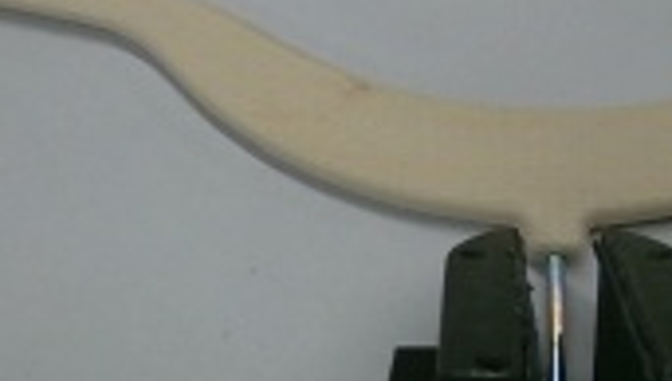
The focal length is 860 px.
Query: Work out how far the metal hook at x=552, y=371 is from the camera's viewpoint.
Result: approximately 88 millimeters
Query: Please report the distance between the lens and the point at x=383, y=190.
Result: approximately 122 millimeters
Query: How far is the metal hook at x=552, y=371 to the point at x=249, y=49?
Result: approximately 74 millimeters
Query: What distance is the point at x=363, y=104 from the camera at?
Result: approximately 130 millimeters
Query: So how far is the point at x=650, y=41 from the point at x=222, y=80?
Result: approximately 66 millimeters
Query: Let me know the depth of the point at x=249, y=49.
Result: approximately 139 millimeters
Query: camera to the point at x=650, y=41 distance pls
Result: approximately 130 millimeters
